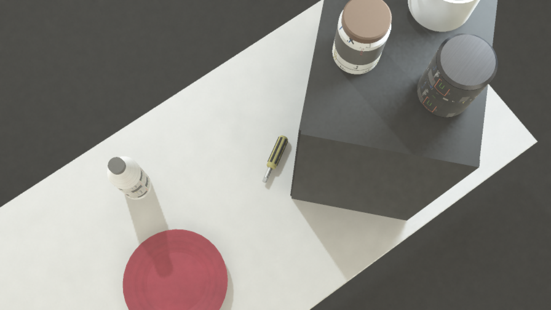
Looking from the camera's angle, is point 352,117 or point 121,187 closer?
point 352,117

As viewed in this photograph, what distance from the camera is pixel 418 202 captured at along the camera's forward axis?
107.7 centimetres

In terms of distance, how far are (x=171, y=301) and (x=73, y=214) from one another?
0.896 feet

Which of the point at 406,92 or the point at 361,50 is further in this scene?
the point at 406,92

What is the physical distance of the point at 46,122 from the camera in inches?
84.50

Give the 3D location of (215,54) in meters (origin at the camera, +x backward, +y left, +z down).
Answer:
(-2.215, 0.217, -0.364)

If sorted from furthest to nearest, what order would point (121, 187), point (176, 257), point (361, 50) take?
point (176, 257) → point (121, 187) → point (361, 50)

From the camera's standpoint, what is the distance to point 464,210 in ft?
6.788

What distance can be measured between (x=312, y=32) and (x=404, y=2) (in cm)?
50.2

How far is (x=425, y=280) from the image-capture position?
200.9 cm

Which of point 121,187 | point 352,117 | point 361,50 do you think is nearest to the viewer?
point 361,50

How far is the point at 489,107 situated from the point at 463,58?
630mm

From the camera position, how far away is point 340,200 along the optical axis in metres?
1.185

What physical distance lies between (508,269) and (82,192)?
1421 millimetres

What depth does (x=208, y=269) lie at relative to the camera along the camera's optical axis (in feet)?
4.003

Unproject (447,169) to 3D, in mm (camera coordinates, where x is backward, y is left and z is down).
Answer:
(-849, -239, 20)

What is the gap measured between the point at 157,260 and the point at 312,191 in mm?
345

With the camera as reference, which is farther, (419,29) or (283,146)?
(283,146)

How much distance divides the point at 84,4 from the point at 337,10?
1.643 m

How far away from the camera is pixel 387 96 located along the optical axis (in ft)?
2.747

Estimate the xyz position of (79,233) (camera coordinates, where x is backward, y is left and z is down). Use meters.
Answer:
(-1.246, 0.400, 0.160)

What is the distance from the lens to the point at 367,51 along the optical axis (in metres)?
0.768

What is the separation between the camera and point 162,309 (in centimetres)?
120.4
